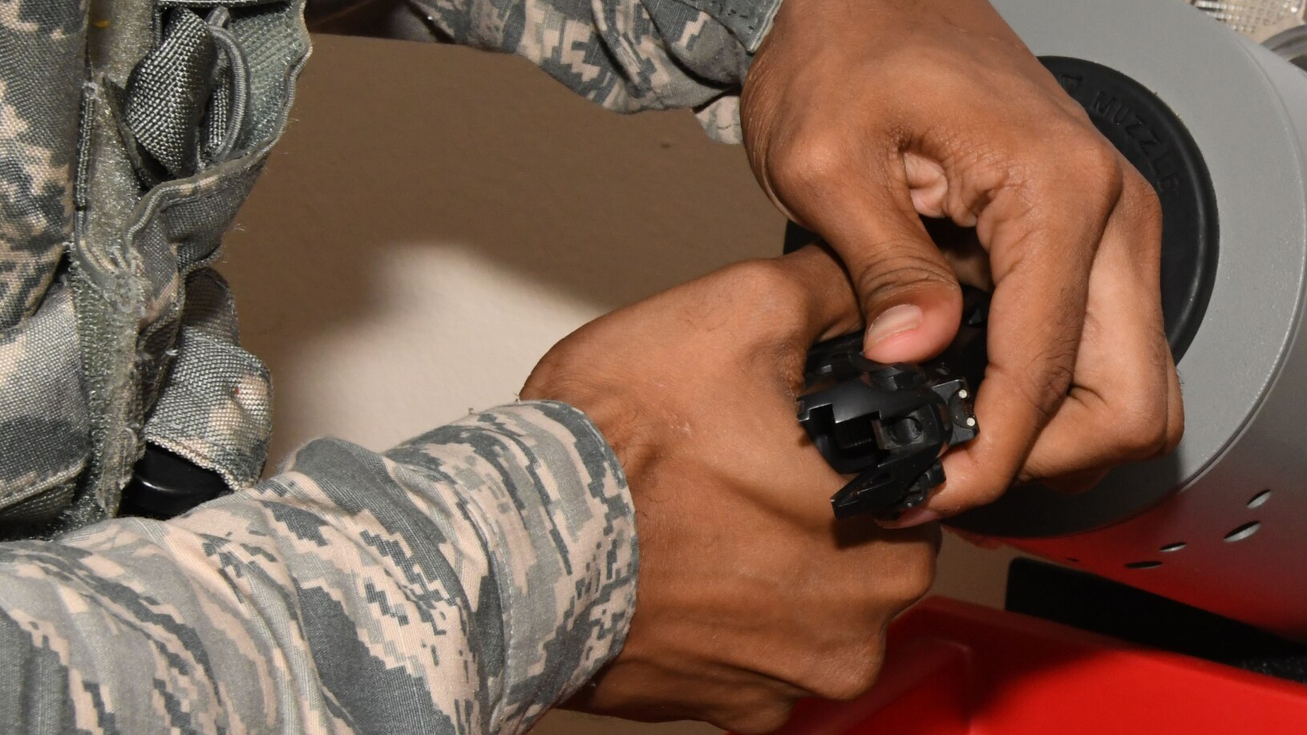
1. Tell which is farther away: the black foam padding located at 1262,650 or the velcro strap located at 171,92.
the black foam padding
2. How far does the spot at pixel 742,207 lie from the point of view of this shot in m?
0.842 metres
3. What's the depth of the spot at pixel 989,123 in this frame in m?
0.505 metres
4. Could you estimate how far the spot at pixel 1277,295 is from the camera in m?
0.498 metres
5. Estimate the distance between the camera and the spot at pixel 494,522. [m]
0.458 metres
